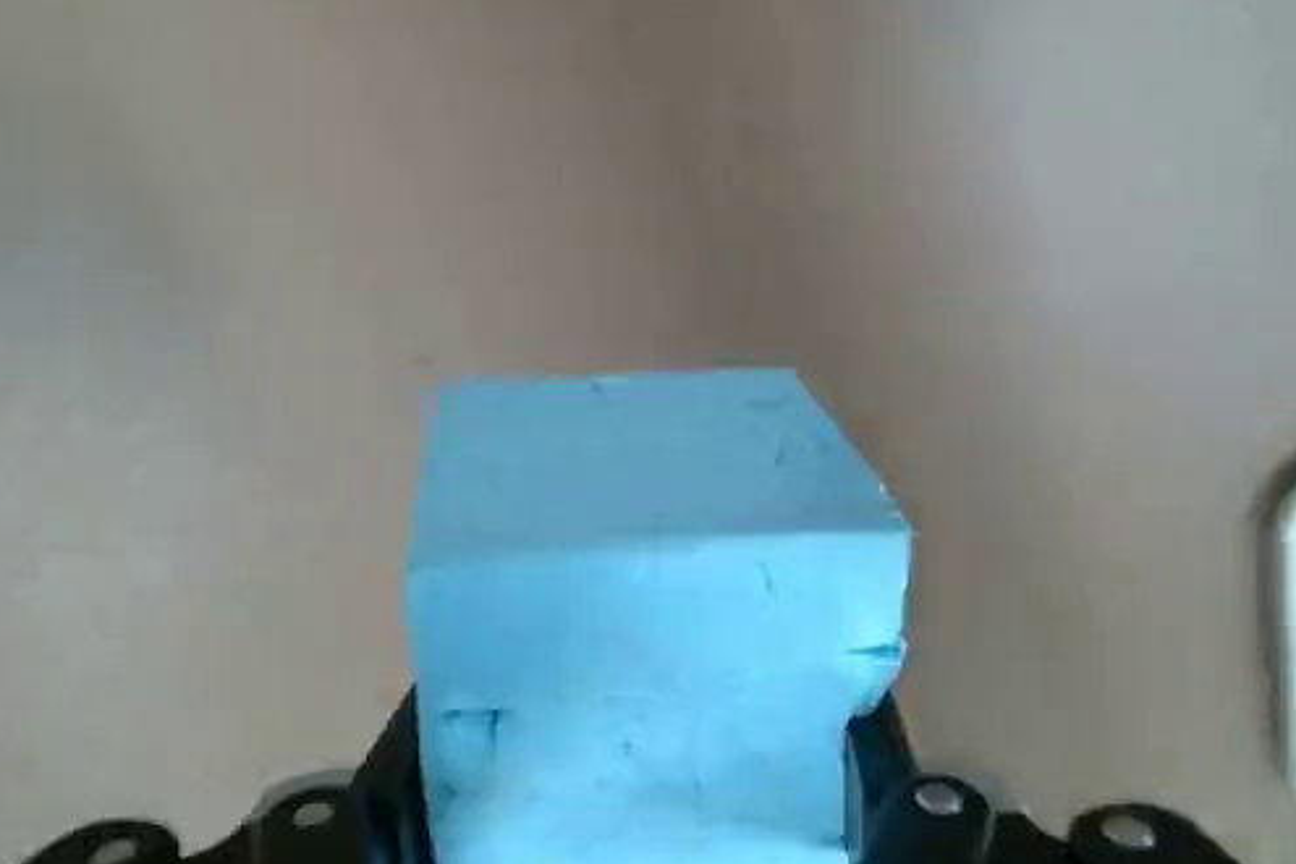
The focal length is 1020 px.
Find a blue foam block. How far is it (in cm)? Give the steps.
Location: (663, 561)
Endpoints: (416, 671), (900, 652)
Size in the image = sqrt((900 - 416)**2 + (671 - 652)**2) = 484 px
Real size ~ 5.8 cm
Depth = focal length * real size / size in the image = 1020 * 5.8 / 484 = 12.2 cm
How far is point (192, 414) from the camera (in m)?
0.363
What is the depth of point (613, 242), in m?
0.371
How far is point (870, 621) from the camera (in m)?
0.123
